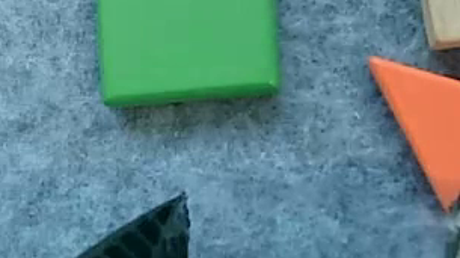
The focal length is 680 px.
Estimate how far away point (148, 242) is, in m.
0.114
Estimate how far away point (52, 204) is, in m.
0.139
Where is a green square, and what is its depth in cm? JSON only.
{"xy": [186, 9], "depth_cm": 12.9}
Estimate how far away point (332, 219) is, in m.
0.131
